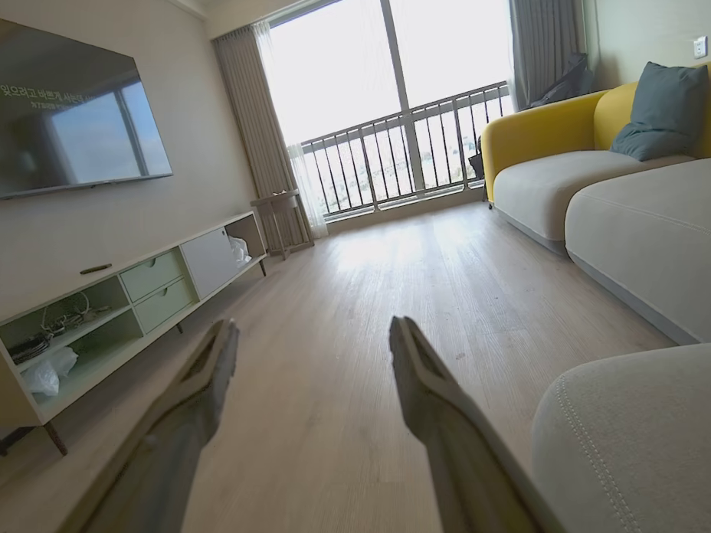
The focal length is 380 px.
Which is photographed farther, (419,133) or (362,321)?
(419,133)

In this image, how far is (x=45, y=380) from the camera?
104.5 cm

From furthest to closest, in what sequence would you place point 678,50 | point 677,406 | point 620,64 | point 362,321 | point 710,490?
point 620,64, point 678,50, point 362,321, point 677,406, point 710,490

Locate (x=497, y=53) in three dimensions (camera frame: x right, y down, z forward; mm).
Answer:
(1074, -1617, 2983)

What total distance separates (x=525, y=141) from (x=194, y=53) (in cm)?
238.3

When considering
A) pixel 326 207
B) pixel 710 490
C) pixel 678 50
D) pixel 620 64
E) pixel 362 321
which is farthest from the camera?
pixel 326 207

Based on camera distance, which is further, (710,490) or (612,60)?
(612,60)

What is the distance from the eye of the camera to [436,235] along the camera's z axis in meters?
2.461

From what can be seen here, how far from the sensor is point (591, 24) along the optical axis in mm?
2495

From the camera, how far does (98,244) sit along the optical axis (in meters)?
1.611

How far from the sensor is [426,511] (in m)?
0.693

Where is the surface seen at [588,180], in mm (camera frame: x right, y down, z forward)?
(844, -315, 1471)

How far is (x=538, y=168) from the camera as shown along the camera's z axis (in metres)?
1.930

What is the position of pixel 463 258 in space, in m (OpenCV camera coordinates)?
(0.529, -0.038, 1.938)

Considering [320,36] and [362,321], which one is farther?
[320,36]

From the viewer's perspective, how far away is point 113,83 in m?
1.773

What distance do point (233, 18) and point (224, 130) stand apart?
0.932 meters

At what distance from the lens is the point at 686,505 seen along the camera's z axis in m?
0.297

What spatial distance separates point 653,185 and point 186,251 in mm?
1714

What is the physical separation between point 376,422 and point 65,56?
77.55 inches

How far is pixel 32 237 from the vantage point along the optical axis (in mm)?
1318

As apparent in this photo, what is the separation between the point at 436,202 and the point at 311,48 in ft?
5.470

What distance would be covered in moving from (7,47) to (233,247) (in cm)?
130.3
